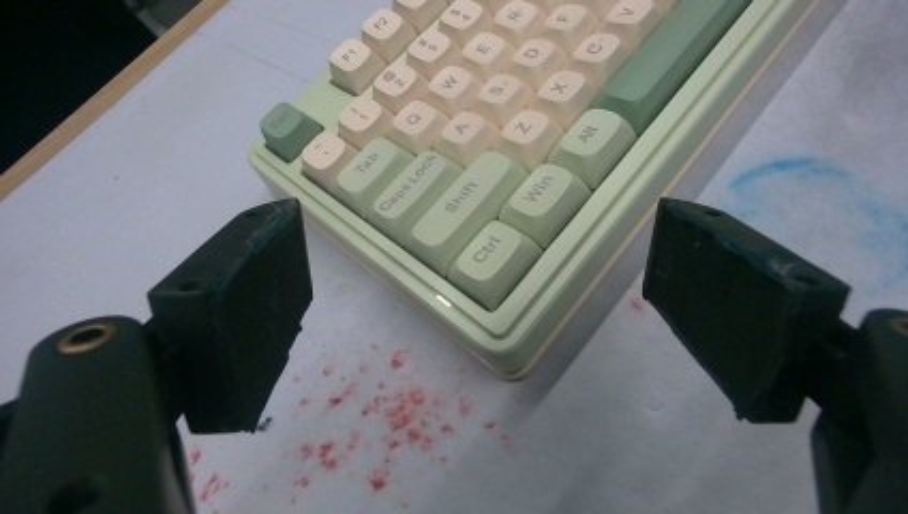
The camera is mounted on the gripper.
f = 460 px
**Given a maximum jaw aperture of 4 cm, is the Ctrl key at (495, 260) too wide to be grasped between the jaws?**
no

**Which way, up or down in the image, would the keyboard at (489, 138) have to slide to end up at the Ctrl key?**
down

